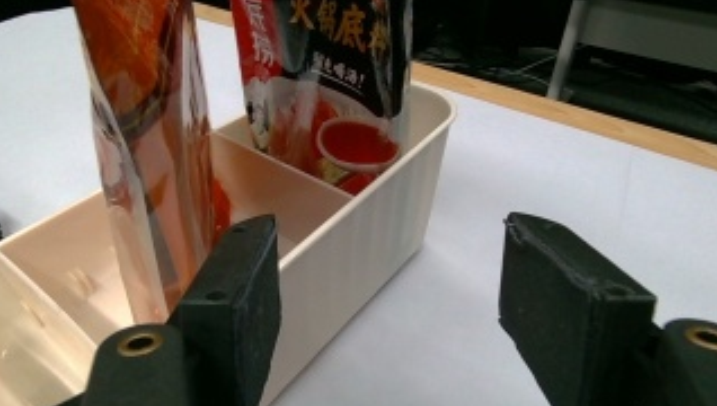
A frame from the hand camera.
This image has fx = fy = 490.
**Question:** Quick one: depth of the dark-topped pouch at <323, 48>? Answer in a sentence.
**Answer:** The dark-topped pouch at <323, 48> lies at roughly 0.231 m from the camera.

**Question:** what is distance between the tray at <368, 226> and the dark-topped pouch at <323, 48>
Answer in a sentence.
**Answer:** In the real scene, the tray at <368, 226> and the dark-topped pouch at <323, 48> are separated by 0.088 m, point to point.

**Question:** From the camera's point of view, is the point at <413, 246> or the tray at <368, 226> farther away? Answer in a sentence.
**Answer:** Of the tray at <368, 226> and the point at <413, 246>, the one sitting further away is the point at <413, 246>.

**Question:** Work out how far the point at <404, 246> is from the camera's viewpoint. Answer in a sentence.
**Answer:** In camera coordinates, the point at <404, 246> has a depth of 0.266 m.

